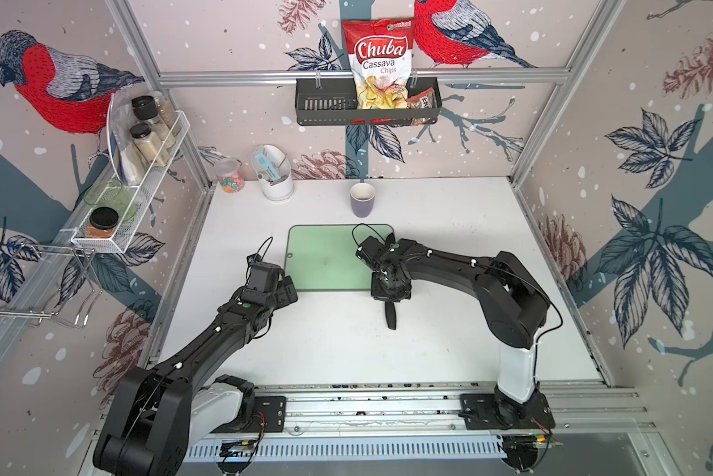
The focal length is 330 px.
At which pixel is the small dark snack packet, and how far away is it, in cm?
(427, 99), 87.6 cm
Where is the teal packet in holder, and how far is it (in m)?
(271, 170), 1.061 m
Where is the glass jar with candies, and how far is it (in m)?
(230, 173), 1.148 m
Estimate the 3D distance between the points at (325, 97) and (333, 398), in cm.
80.0
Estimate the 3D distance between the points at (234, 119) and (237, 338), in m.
0.75
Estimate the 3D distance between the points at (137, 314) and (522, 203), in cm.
130.6
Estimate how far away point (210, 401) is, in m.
0.56
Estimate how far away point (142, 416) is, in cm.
45.0
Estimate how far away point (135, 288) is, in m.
0.88
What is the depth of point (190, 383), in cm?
44.4
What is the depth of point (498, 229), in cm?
108.4
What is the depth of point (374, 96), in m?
0.87
